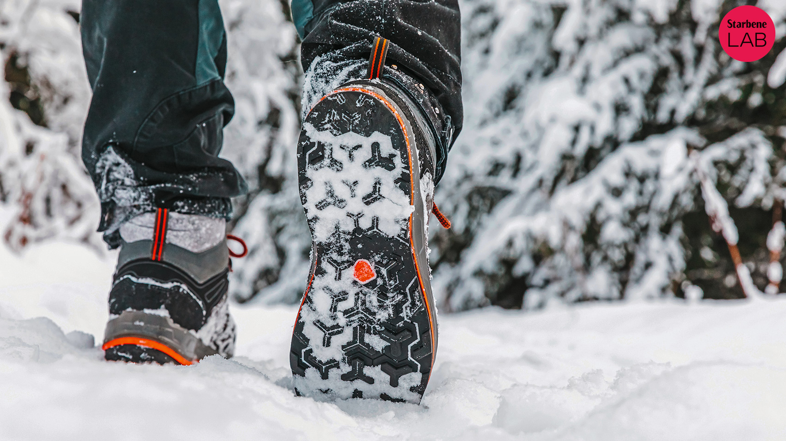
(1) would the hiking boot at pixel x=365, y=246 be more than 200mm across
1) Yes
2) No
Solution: 2
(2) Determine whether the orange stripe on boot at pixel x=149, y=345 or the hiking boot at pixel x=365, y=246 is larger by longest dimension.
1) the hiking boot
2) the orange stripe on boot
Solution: 1
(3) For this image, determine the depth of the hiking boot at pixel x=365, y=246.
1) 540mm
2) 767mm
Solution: 1
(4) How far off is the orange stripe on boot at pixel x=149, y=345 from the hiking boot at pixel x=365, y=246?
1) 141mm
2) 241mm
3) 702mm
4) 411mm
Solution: 2
